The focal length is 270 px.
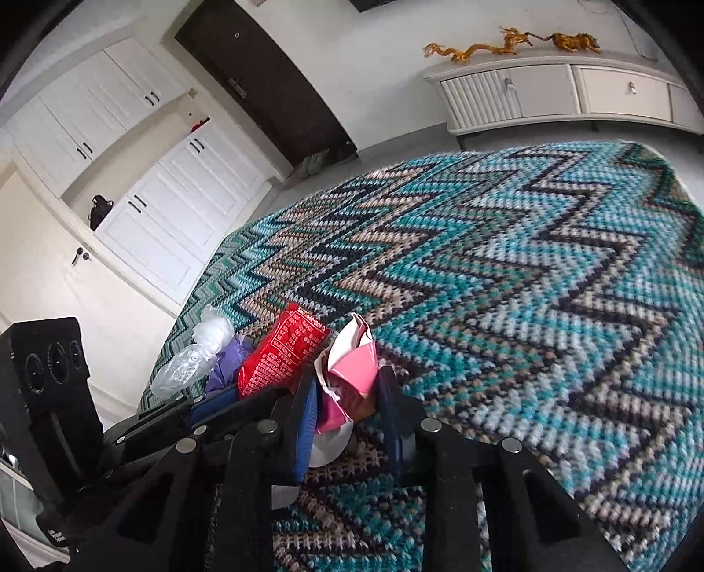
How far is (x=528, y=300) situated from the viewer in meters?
0.102

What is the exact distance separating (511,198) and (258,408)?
185mm

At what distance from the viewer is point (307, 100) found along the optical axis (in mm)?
1654

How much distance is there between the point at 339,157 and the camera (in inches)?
65.20

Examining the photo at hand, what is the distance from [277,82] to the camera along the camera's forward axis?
1542 millimetres

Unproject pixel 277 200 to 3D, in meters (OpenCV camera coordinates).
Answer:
(-0.542, -0.817, 1.942)

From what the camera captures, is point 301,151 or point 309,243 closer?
point 309,243

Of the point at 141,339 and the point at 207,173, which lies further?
the point at 207,173

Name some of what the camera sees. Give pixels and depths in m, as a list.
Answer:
- pink carton (353, 374): 0.105 m

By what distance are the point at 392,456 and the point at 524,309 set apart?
3.28 inches

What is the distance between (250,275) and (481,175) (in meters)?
0.231

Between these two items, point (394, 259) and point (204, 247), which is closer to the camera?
point (394, 259)

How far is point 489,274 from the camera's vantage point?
0.398ft

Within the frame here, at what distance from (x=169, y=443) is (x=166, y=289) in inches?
72.21

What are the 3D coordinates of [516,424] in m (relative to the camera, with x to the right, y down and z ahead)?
(0.063, 0.044, 0.080)

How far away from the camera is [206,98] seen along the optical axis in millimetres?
1559

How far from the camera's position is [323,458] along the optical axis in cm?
11.1

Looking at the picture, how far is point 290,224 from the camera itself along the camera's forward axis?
0.282m
